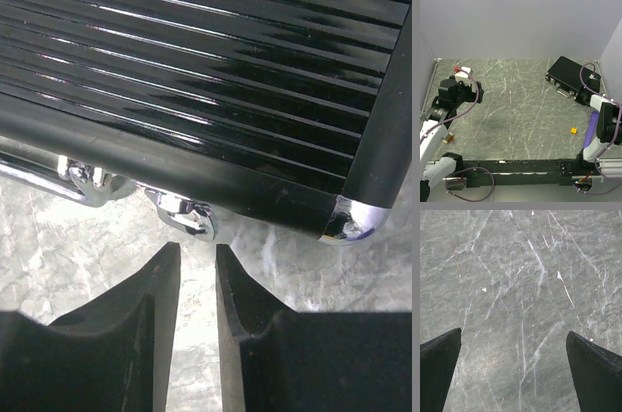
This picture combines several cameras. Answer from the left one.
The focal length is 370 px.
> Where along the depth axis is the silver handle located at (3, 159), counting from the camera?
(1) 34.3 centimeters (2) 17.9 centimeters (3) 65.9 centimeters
2
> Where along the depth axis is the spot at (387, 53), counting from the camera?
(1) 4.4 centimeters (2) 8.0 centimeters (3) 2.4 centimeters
2
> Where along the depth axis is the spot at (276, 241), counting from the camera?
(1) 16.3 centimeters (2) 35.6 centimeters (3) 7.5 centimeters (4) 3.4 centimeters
1
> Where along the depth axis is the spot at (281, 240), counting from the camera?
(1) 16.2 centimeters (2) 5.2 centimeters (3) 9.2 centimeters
1
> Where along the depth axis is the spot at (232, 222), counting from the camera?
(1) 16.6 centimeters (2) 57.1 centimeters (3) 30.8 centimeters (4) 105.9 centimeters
1
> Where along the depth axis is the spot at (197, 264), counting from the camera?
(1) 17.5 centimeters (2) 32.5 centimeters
1
